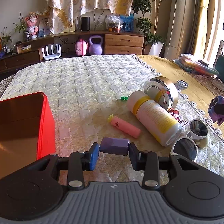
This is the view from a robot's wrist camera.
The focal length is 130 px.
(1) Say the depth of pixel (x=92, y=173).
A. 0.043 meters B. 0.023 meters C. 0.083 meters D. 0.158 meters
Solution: D. 0.158 meters
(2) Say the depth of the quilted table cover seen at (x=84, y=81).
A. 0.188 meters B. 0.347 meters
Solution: B. 0.347 meters
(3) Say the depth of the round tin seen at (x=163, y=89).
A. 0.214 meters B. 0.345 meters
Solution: A. 0.214 meters
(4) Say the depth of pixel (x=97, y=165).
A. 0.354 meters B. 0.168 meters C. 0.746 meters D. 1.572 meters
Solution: B. 0.168 meters
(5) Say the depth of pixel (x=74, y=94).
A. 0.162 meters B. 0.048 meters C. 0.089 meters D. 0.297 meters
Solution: D. 0.297 meters
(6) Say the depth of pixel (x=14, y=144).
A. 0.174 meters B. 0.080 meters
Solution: A. 0.174 meters
